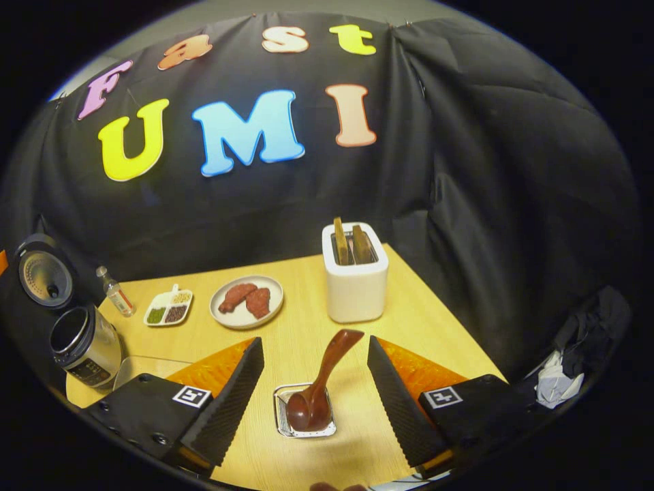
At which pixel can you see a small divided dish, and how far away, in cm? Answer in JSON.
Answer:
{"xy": [168, 307], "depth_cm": 49.9}

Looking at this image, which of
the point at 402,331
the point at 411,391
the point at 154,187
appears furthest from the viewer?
the point at 154,187

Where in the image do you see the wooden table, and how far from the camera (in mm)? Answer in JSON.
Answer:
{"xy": [411, 299], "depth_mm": 493}

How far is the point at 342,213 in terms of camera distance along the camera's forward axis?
818 millimetres

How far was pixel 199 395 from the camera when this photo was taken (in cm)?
5.7

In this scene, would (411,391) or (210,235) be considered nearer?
(411,391)

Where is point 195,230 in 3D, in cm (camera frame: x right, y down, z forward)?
(-46.9, -6.5, 67.9)

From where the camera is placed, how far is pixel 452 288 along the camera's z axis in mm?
764

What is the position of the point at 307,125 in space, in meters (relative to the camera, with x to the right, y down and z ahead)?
(-0.062, -0.471, 0.647)

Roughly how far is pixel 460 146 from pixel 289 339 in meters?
0.891

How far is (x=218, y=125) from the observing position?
0.553 m

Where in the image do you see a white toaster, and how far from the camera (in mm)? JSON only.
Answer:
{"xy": [355, 283], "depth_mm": 391}

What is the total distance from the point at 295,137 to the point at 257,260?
524 millimetres

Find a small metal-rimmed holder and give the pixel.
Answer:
[283,427]

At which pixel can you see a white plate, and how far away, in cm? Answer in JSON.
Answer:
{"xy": [242, 321], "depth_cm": 46.8}

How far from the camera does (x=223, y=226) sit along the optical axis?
2.329 feet

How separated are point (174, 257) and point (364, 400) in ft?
2.645

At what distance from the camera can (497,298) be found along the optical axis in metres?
0.595

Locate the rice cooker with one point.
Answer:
(84, 344)

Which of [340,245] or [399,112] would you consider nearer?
[340,245]

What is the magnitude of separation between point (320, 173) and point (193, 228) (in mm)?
504

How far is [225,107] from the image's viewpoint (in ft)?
1.736

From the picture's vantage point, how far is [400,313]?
1.501ft
